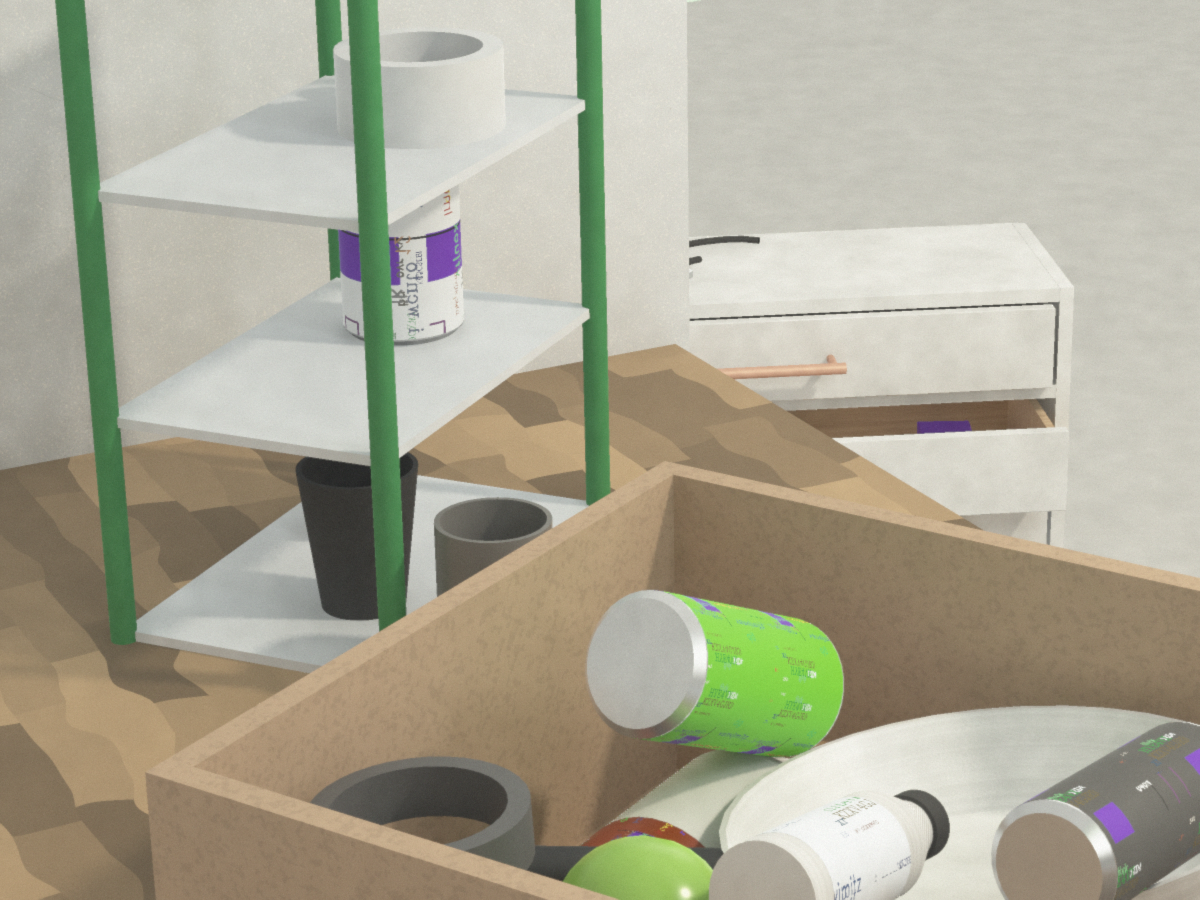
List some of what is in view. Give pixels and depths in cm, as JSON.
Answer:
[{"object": "can", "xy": [713, 675], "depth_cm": 128.5}, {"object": "cup", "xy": [349, 531], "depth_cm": 169.9}]

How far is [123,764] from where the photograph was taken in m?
1.57

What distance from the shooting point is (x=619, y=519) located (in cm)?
145.5

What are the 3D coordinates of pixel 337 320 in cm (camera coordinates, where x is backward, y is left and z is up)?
(-182.3, 16.3, 8.0)

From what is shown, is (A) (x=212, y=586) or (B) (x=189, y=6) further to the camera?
(B) (x=189, y=6)

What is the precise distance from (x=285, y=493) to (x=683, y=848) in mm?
785

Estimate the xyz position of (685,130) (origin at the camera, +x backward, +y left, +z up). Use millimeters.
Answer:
(-2139, -62, 232)

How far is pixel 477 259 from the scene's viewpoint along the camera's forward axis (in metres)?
2.10

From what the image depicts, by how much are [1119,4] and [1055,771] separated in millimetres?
5007

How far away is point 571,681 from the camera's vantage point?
144.4 cm

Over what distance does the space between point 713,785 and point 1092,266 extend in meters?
3.28

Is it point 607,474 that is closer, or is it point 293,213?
point 293,213

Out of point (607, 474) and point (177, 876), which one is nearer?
point (177, 876)

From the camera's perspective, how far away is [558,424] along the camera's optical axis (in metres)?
2.04

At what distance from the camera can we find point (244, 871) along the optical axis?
1185 millimetres

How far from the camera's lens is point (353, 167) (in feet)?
5.43

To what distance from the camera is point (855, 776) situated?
1.38 m

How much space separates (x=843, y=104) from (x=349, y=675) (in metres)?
4.28
